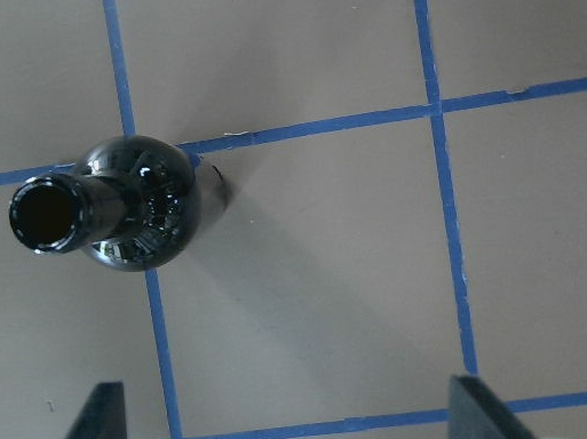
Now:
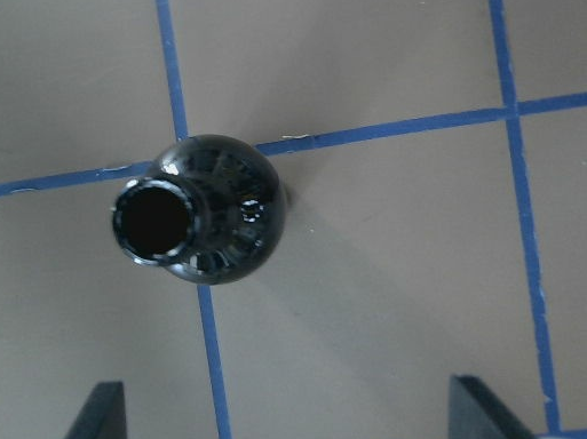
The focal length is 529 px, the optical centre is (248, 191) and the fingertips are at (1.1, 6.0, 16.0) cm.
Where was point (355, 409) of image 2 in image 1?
[293, 387]
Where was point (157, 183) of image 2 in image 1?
[46, 183]
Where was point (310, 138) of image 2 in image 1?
[249, 135]
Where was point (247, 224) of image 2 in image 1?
[163, 216]
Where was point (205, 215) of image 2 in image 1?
[108, 210]
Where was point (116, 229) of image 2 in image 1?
[12, 222]
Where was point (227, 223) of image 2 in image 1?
[140, 216]
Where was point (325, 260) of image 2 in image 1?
[264, 248]
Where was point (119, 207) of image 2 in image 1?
[15, 203]
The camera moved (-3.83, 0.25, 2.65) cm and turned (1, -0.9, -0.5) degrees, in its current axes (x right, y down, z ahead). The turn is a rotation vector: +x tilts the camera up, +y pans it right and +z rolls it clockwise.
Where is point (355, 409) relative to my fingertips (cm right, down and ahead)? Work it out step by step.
In image 1: (293, 387)
Lens distortion: small
With the camera's turn undone = (293, 387) rotated by (-1, 0.9, 0.5) degrees = (300, 398)
Shift in x = 300 - 355 = -55 px
Pixels from centre = 300 - 248 = 52 px
Depth = (focal length * move right - pixels from centre * move ahead) / shift = (529 * (-3.83) - 52 * 2.65) / (-55) = (-2026.07 - 137.8) / (-55) = -2163.87 / (-55) = 39.3 cm
Right of the camera = (x - centre x) * depth / focal length = (355 - 248) * 39.3 / 529 = 7.9 cm
Down from the camera = (y - centre y) * depth / focal length = (409 - 191) * 39.3 / 529 = 16.2 cm
Offset = (right, down, depth) - fingertips = (7.9, 16.2, 39.3) - (1.1, 6.0, 16.0) = (6.8, 10.2, 23.3) cm
Between the fingers? no
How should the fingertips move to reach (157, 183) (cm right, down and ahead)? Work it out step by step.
In image 1: (46, 183)
Lens distortion: small
With the camera's turn undone = (46, 183) rotated by (-1, 0.9, 0.5) degrees = (56, 191)
Shift in x = 56 - 157 = -101 px
Pixels from centre = 56 - 248 = -192 px
Depth = (focal length * move right - pixels from centre * move ahead) / shift = (529 * (-3.83) - (-192) * 2.65) / (-101) = (-2026.07 - (-508.8)) / (-101) = -1517.27 / (-101) = 15.0 cm
Right of the camera = (x - centre x) * depth / focal length = (157 - 248) * 15.0 / 529 = -2.6 cm
Down from the camera = (y - centre y) * depth / focal length = (183 - 191) * 15.0 / 529 = -0.2 cm
Offset = (right, down, depth) - fingertips = (-2.6, -0.2, 15.0) - (1.1, 6.0, 16.0) = (-3.7, -6.2, -1.0) cm
Between the fingers? no
